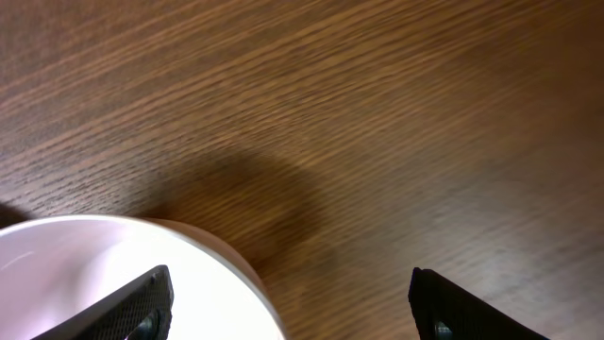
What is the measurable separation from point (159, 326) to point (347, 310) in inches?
3.21

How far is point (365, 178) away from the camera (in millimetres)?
134

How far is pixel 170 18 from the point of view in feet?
0.416

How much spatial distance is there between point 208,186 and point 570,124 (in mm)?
164

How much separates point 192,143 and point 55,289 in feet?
0.256

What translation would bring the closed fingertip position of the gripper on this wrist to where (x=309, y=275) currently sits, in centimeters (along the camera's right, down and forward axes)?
(0.5, 1.2, 3.9)

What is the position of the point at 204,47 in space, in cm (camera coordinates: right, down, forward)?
(-4.0, -5.1, 12.8)

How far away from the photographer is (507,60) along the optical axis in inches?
5.30

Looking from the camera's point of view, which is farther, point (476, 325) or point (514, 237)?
point (514, 237)

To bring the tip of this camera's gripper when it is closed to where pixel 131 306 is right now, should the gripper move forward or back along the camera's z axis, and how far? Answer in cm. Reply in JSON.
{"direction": "back", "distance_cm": 2.4}

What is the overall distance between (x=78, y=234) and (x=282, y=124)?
0.085 meters

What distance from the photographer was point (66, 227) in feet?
0.296

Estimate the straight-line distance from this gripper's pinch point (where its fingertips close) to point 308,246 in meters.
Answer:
0.039

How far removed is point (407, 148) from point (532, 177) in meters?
0.060

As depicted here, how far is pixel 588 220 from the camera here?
140mm

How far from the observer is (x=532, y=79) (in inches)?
5.34

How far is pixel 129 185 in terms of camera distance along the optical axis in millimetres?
129

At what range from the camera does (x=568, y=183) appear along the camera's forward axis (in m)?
0.139

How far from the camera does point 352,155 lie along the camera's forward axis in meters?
0.133

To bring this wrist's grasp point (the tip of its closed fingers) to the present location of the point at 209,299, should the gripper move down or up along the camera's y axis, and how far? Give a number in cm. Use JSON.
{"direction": "down", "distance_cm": 2.1}

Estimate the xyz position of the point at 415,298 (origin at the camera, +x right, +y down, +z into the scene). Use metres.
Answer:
(0.035, 0.039, 0.092)

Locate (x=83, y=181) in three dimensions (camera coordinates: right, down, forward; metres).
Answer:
(-0.091, 0.005, 0.128)

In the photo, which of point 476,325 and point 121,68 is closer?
point 476,325

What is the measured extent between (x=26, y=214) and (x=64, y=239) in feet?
0.143
